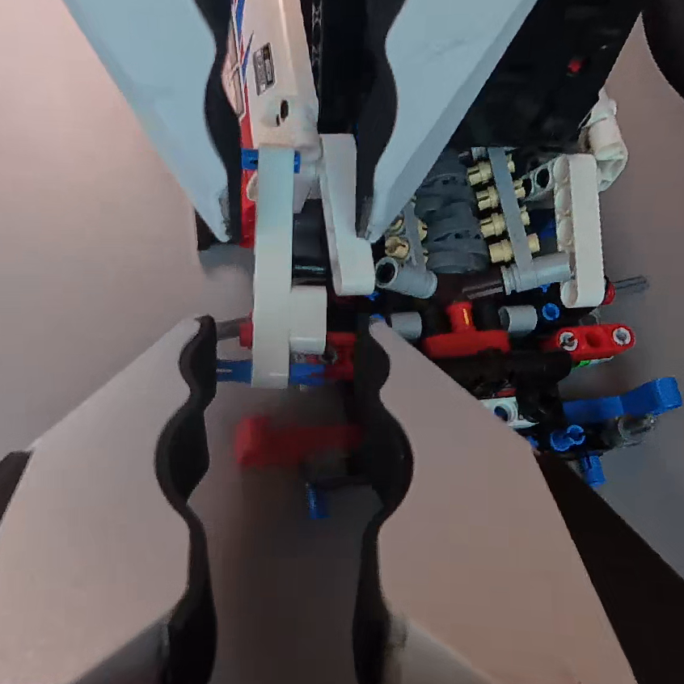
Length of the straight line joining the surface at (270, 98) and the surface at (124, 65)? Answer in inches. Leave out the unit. 2.1
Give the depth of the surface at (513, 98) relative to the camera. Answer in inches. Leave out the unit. 6.1
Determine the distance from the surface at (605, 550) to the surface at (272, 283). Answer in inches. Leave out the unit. 3.4
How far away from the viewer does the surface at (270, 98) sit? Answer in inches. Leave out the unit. 5.9
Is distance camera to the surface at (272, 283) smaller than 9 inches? yes
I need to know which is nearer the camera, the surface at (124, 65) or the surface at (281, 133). surface at (124, 65)
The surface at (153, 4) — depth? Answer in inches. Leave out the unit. 3.8
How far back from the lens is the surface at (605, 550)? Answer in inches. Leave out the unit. 3.2
